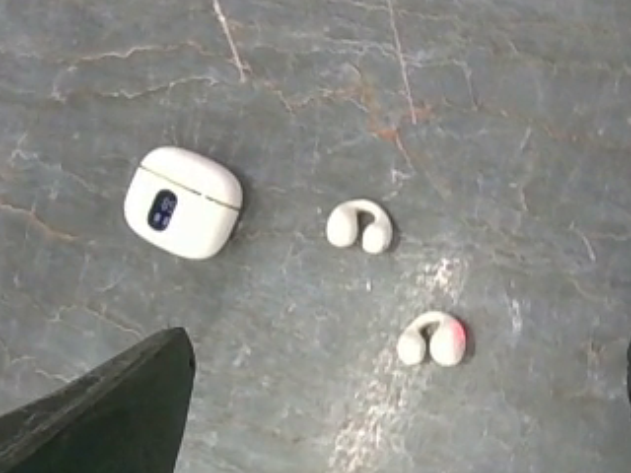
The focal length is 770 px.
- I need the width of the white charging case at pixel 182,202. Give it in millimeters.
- Looks like 53 mm.
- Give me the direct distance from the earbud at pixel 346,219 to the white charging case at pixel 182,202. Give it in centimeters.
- I'd say 7.4 cm.
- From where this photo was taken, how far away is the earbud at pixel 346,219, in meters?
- Approximately 0.326 m.
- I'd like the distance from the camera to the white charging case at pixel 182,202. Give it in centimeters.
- That's 33.7 cm.
